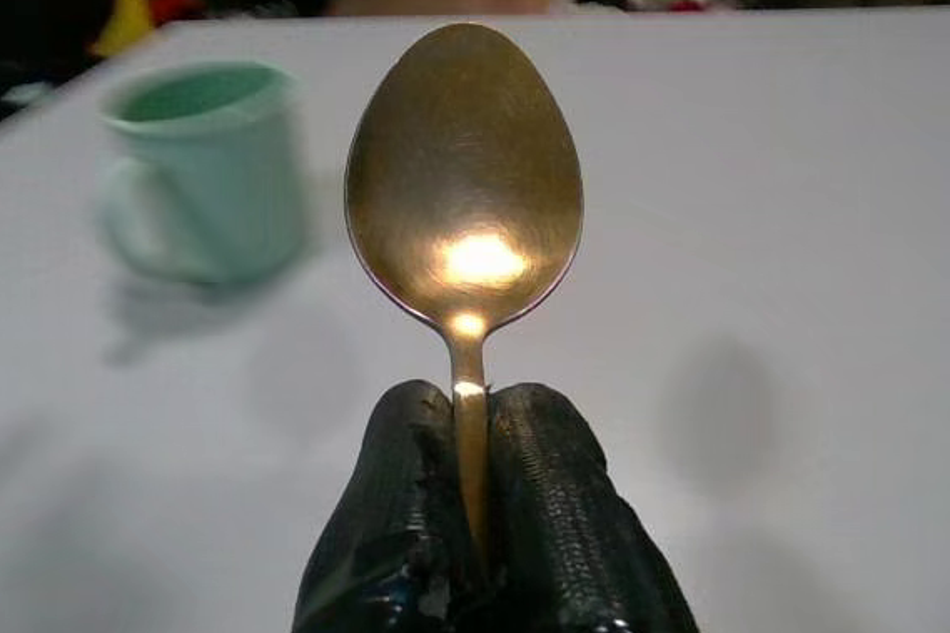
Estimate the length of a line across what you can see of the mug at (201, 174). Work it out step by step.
Real size ≈ 8.5 cm
Edges: (104, 185), (297, 165)
Size in the image = sqrt((297 - 104)^2 + (185 - 165)^2) = 194 px
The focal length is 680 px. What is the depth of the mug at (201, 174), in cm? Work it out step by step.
Depth = focal length * real size / size in the image = 680 * 8.5 / 194 = 29.8 cm
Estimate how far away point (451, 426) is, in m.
0.095
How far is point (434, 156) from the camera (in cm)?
12.3
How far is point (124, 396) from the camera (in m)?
0.267
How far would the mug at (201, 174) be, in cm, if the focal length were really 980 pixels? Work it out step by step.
Depth = focal length * real size / size in the image = 980 * 8.5 / 194 = 42.9 cm
